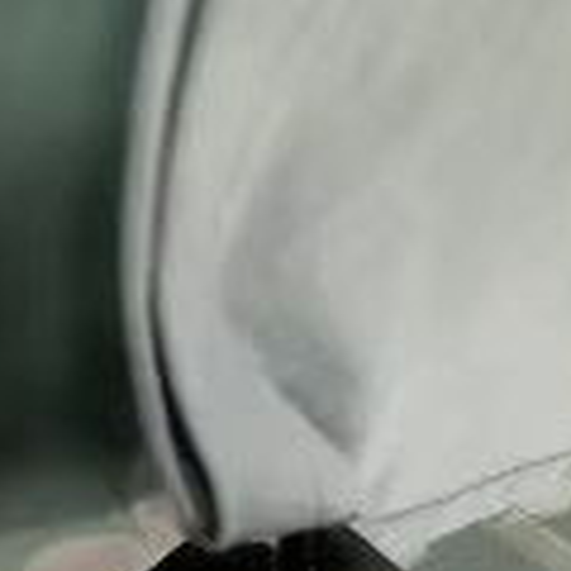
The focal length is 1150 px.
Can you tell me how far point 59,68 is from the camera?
10.4cm

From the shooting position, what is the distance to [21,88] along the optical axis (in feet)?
0.338

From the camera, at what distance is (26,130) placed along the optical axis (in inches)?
4.17

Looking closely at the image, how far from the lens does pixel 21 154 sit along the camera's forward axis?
0.107 m

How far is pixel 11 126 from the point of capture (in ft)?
0.343
